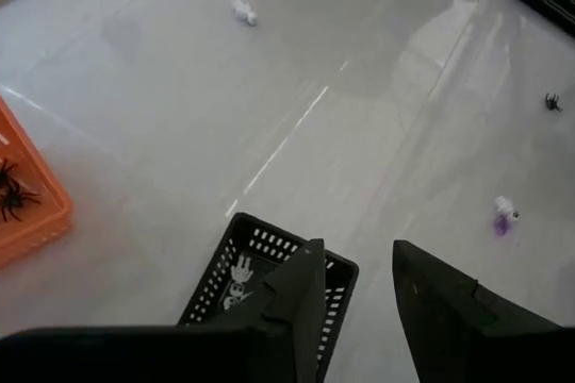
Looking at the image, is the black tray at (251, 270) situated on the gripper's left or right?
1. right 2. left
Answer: 2.
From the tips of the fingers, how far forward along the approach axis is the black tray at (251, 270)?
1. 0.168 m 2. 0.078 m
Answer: 1.
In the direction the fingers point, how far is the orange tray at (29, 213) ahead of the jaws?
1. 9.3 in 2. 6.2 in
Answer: 2.
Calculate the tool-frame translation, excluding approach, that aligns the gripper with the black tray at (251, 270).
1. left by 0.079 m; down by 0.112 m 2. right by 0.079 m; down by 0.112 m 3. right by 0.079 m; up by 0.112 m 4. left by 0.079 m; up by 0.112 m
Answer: 1.
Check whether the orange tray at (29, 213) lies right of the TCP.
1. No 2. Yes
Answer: 1.
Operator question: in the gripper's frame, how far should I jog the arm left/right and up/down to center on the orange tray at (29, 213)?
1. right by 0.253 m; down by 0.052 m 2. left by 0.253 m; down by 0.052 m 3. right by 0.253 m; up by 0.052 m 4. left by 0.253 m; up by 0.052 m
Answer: 2.
